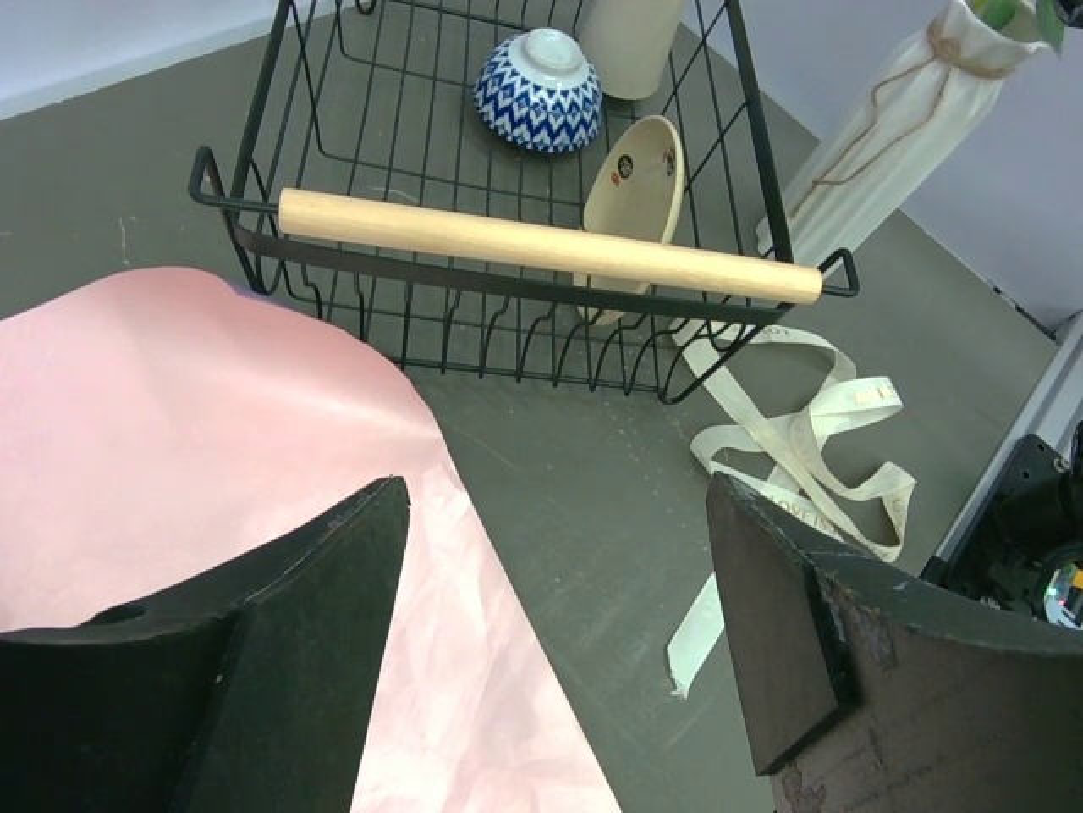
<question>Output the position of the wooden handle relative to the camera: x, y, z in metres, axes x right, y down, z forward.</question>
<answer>(-0.093, -0.078, 0.268)</answer>
